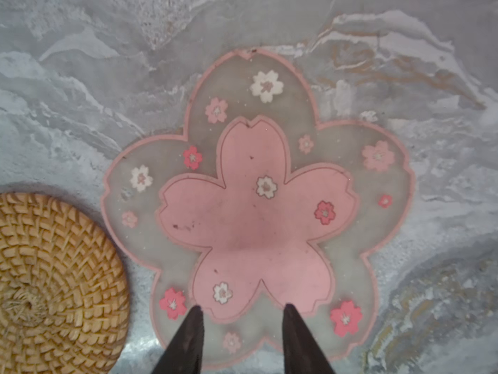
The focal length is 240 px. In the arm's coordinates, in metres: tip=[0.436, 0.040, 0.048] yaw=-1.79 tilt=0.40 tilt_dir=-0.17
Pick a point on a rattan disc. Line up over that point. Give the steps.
Rattan disc: at (25, 291)
Where the gripper would land: (240, 282)
Offset right in the picture ≈ -0.113 m
Offset up in the picture ≈ -0.005 m
Picture right, in the arm's axes = (cos(yaw), sin(yaw)) = (cos(-1.79), sin(-1.79)) = (-0.217, -0.976)
Picture up, in the arm's axes = (-sin(yaw), cos(yaw)) = (0.976, -0.217)
Move = offset right · picture right + offset up · picture up = -0.113 · (-0.217, -0.976) + (-0.005) · (0.976, -0.217) = (0.020, 0.111) m
Goal = tip + move = (0.436, 0.040) + (0.020, 0.111) = (0.456, 0.151) m
Distance to move = √(0.020² + 0.111²) = 0.113 m
Lined up already (within 0.02 m)? 0.113 ≥ 0.02, so no
